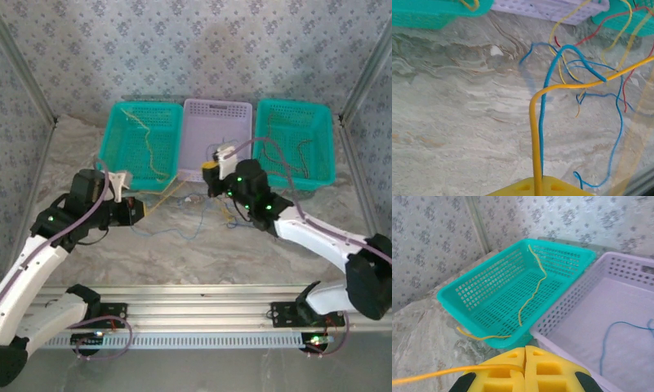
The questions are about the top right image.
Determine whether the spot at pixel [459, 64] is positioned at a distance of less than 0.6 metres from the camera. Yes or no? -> yes
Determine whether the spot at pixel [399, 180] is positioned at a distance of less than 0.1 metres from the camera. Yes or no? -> no
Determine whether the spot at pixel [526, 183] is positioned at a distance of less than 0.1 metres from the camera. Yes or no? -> yes
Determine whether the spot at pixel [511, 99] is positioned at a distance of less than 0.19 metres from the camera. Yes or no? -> no
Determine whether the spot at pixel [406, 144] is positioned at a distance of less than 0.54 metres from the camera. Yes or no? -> yes
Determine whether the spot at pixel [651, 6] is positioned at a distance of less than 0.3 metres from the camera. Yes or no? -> no
